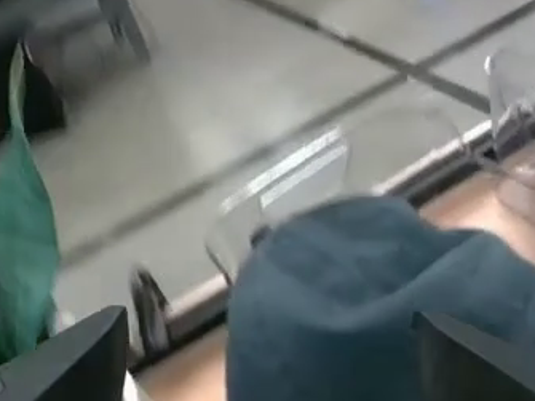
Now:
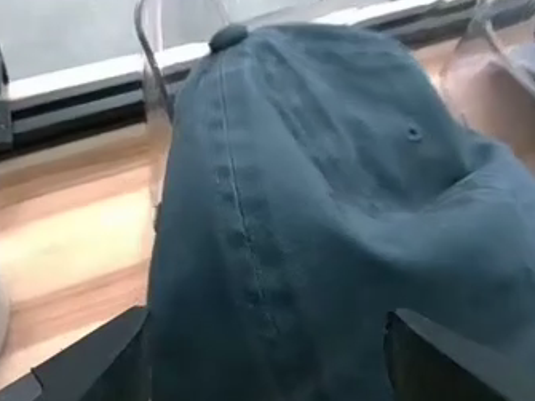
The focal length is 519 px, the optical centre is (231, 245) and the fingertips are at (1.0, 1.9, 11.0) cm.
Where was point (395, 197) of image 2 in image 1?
[384, 292]
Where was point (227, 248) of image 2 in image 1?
[252, 354]
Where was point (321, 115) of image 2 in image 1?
[326, 260]
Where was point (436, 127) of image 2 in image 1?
[420, 239]
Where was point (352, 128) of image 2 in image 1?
[356, 260]
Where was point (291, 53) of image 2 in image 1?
[303, 227]
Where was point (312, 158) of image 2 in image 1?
[313, 288]
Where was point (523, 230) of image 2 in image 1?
[464, 287]
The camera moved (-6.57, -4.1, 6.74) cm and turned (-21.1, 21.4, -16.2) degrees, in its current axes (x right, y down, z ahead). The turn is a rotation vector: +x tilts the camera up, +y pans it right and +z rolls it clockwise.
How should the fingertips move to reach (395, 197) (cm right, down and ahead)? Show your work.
Same point in image 1: (384, 292)
Lens distortion: small
Without the rotation = (384, 292) rotated by (21.1, -21.4, 16.2) degrees = (196, 113)
Disparity in x = 196 - 395 = -199 px
Pixels from centre = 196 - 231 = -35 px
Depth = (focal length * move right - pixels from centre * move ahead) / disparity = (519 * (-6.57) - (-35) * 6.74) / (-199) = (-3409.83 - (-235.9)) / (-199) = -3173.93 / (-199) = 15.9 cm
Right of the camera = (x - centre x) * depth / focal length = (395 - 231) * 15.9 / 519 = 5.0 cm
Down from the camera = (y - centre y) * depth / focal length = (197 - 245) * 15.9 / 519 = -1.5 cm
From the fingertips = (right, down, depth) - fingertips = (5.0, -1.5, 15.9) - (1.0, 1.9, 11.0) = (4.0, -3.4, 4.9) cm
Is that point where the fingertips would close? no
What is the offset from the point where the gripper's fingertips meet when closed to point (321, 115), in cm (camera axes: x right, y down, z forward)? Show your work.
Same point in image 1: (326, 260)
Lens distortion: small
Without the rotation = (326, 260) rotated by (21.1, -21.4, 16.2) degrees = (150, 61)
Disparity in x = 150 - 321 = -171 px
Pixels from centre = 150 - 231 = -81 px
Depth = (focal length * move right - pixels from centre * move ahead) / disparity = (519 * (-6.57) - (-81) * 6.74) / (-171) = (-3409.83 - (-545.94)) / (-171) = -2863.89 / (-171) = 16.7 cm
Right of the camera = (x - centre x) * depth / focal length = (321 - 231) * 16.7 / 519 = 2.9 cm
Down from the camera = (y - centre y) * depth / focal length = (115 - 245) * 16.7 / 519 = -4.2 cm
From the fingertips = (right, down, depth) - fingertips = (2.9, -4.2, 16.7) - (1.0, 1.9, 11.0) = (1.9, -6.1, 5.7) cm
Is that point where the fingertips would close? no
